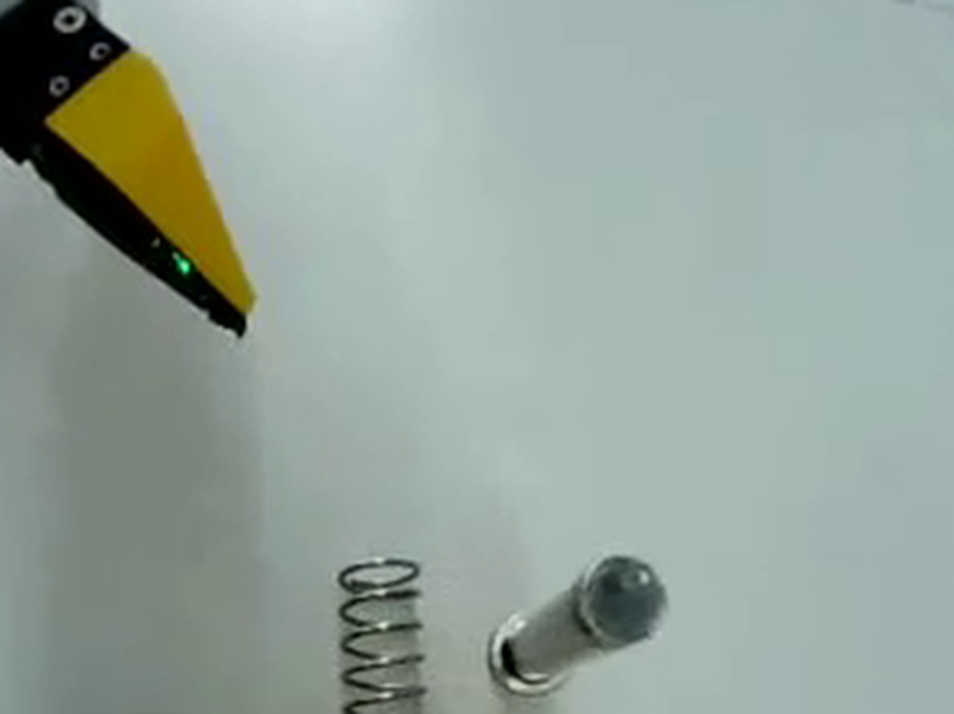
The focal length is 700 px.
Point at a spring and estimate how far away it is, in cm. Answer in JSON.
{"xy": [387, 665], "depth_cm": 13.3}
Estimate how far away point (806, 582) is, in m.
0.141
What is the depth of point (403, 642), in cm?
13.5
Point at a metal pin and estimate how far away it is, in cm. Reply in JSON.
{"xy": [616, 606], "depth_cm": 8.0}
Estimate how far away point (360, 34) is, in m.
0.214
